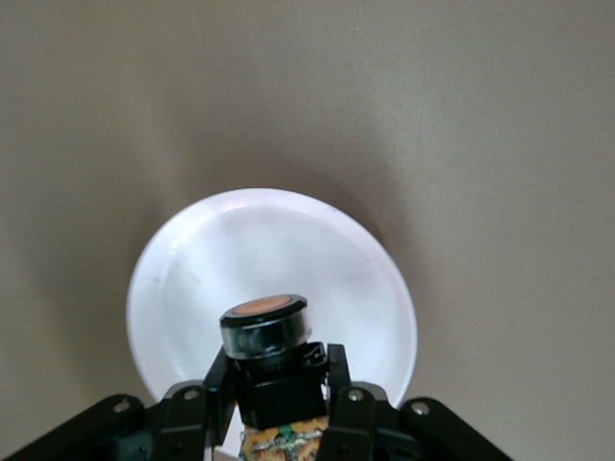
When point 216,314 and point 547,90 are compared by distance to the camera, the closer is point 547,90.
Point 148,271 lies at a distance from point 216,314 of about 53 millimeters.
A straight line from point 405,355 to point 547,90 would be 172 millimeters long.
A string stretched from point 238,234 to point 156,146 would measure 80 millimeters.
The range from the camera to point 156,146 is 241 millimeters.
